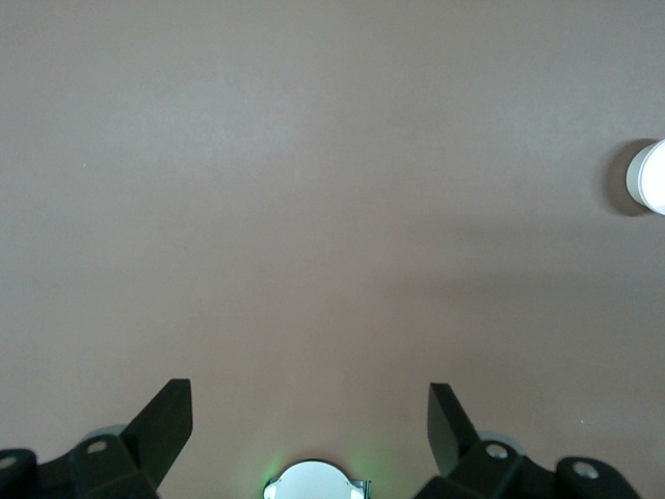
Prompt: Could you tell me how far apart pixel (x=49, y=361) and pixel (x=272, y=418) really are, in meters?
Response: 0.412 meters

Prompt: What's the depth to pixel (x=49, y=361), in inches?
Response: 28.1 inches

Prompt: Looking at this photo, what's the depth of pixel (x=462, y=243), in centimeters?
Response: 64.9 centimeters

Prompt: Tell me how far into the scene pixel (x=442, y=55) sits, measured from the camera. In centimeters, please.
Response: 59.7 centimeters

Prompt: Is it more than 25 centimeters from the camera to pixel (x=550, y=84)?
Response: yes

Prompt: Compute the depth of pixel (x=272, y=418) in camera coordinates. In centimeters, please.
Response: 71.8 centimeters

